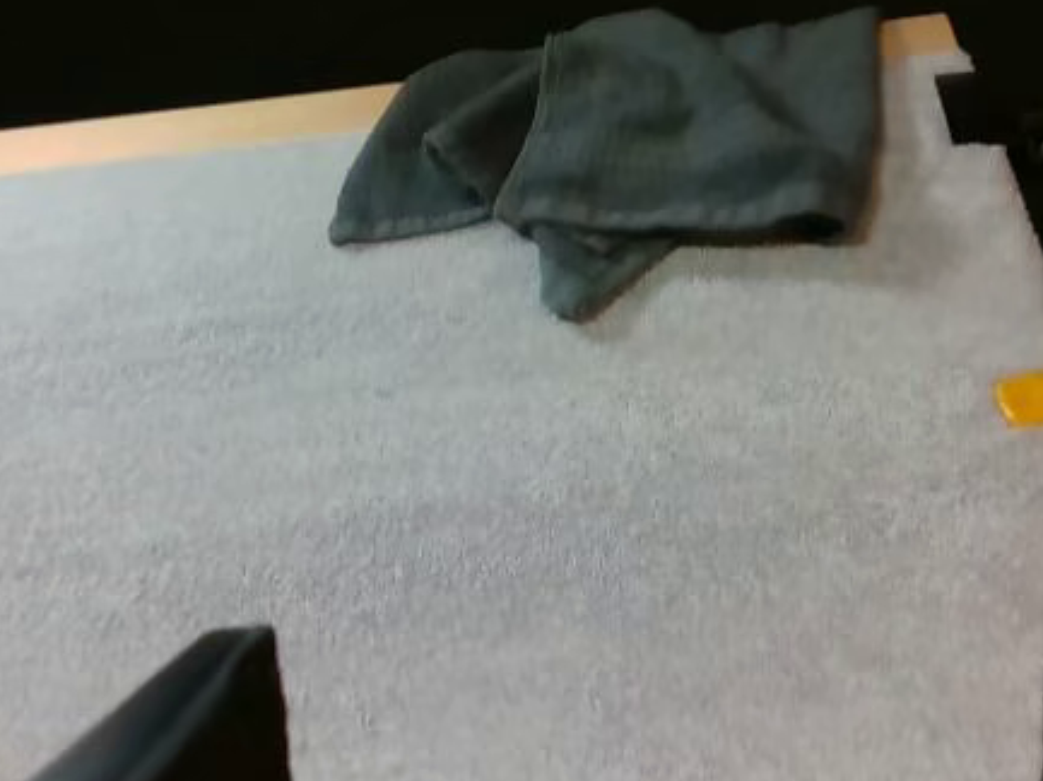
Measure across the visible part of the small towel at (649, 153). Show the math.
Actual size: about 28.3 cm
Edges: (332, 233), (878, 96)
Size in the image = sqrt((878 - 332)^2 + (233 - 96)^2) = 563 px
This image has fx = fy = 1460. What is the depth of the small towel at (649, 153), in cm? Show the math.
Depth = focal length * actual size / size in the image = 1460 * 28.3 / 563 = 73.4 cm
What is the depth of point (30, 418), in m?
0.712
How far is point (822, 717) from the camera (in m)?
0.495
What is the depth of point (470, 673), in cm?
53.9
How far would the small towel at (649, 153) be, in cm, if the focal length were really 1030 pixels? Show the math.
Depth = focal length * actual size / size in the image = 1030 * 28.3 / 563 = 51.8 cm
